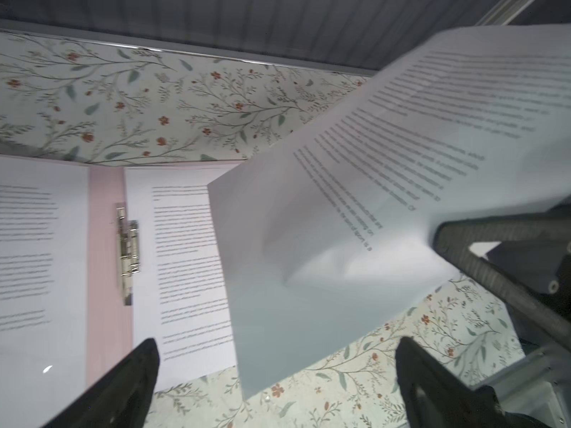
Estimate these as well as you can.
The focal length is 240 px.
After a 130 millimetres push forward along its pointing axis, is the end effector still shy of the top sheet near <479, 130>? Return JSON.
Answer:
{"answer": false}
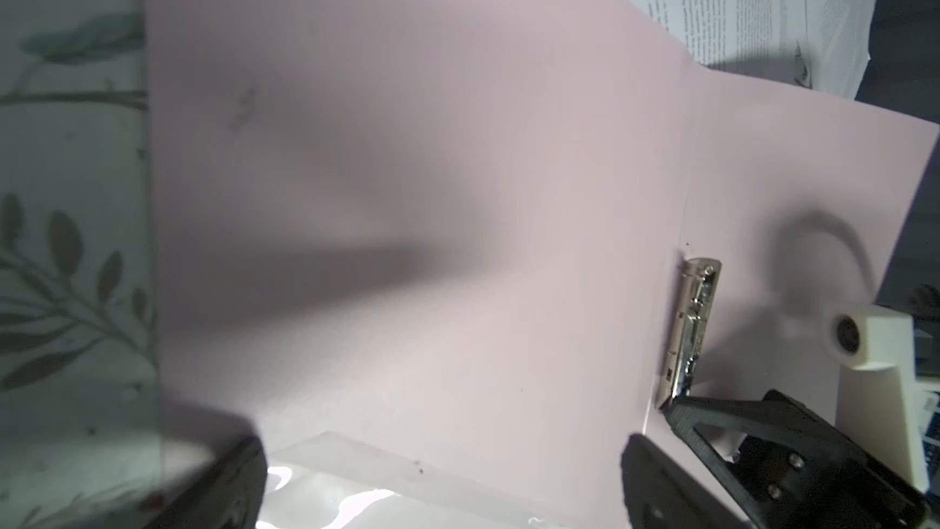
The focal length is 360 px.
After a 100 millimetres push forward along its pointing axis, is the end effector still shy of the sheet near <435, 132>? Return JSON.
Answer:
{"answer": false}
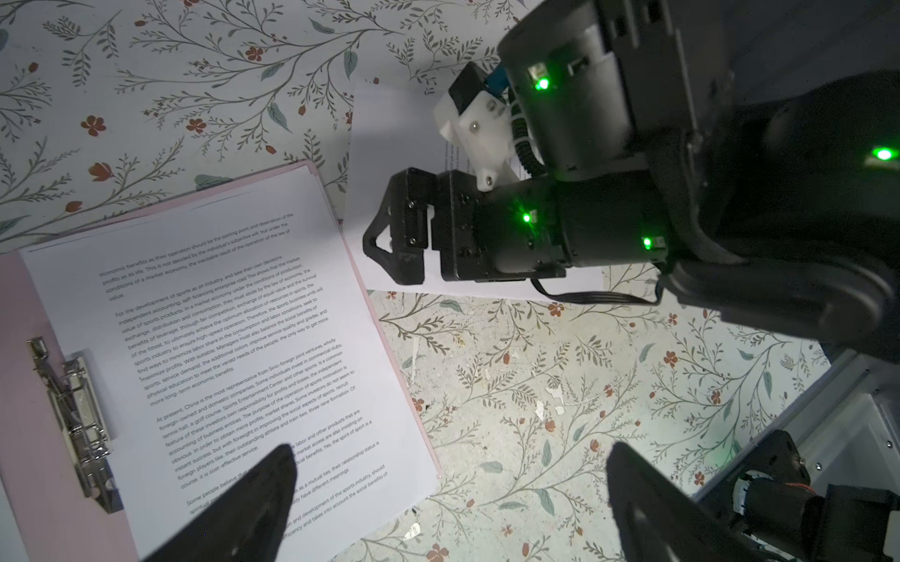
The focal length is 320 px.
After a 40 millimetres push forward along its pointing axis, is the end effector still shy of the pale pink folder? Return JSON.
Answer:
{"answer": true}
